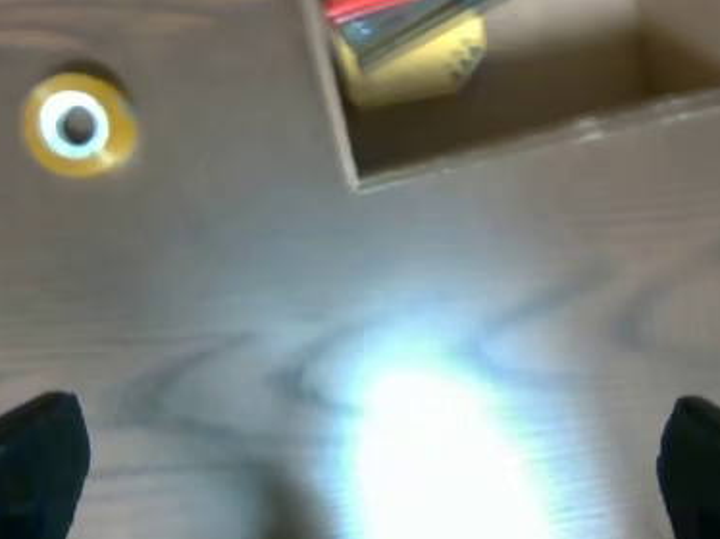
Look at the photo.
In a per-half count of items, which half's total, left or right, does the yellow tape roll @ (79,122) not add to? right
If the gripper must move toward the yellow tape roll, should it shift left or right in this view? left
